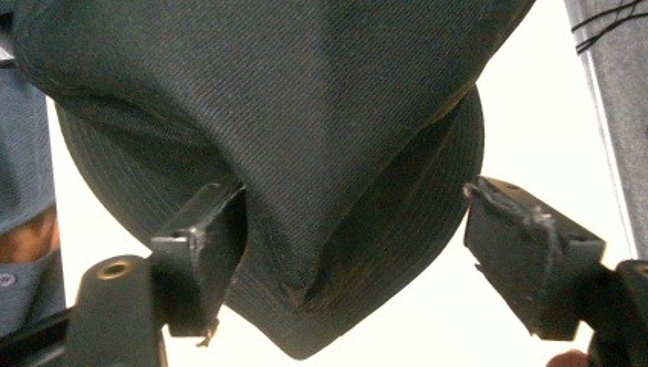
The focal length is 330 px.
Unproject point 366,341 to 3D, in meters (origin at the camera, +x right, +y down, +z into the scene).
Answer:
(0.045, 0.166, 0.347)

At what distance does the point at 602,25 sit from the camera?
1.149m

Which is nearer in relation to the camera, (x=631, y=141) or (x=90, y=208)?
(x=90, y=208)

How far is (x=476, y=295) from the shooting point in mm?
364

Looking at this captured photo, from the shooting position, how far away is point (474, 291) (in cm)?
36.5

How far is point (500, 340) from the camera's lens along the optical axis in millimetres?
361

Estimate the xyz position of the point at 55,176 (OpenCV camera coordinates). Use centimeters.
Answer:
(-27.0, -0.7, 33.2)

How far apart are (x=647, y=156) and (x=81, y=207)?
1537mm

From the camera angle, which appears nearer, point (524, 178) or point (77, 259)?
point (77, 259)

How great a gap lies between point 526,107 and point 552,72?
0.060 meters

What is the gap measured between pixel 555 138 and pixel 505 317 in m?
0.218

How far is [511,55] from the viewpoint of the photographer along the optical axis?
1.320ft

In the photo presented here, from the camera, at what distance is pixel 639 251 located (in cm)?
106.7

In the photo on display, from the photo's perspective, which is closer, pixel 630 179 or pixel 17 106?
pixel 17 106

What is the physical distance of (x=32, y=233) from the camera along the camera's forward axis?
1.109ft

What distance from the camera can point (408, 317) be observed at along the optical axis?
0.355m

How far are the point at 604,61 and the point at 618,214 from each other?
106.7 centimetres
